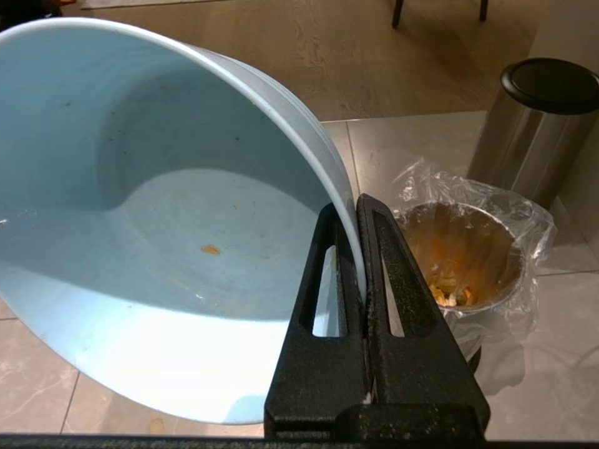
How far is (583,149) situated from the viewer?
867 mm

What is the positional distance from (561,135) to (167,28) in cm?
168.8

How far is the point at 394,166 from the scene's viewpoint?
3.628 feet

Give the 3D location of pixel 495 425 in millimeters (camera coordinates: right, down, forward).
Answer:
(339, 348, 665)

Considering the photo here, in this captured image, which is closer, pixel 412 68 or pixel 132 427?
pixel 132 427

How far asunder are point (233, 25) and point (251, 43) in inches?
8.53

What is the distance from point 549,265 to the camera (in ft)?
2.797

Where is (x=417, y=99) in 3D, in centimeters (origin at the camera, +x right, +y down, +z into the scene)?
(39.5, -41.5, 131.3)

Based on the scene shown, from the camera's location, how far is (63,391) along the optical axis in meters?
0.772

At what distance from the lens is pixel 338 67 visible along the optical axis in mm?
1484

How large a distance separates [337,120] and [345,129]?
0.198 ft

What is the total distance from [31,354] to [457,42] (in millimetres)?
1695

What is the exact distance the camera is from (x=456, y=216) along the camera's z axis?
23.91 inches

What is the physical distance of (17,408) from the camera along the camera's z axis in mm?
758

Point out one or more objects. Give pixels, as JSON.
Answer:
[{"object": "small round light-blue dish", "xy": [127, 218]}]

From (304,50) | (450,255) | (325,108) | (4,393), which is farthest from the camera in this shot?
(304,50)

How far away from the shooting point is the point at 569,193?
3.026ft

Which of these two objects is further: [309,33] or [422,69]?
[309,33]
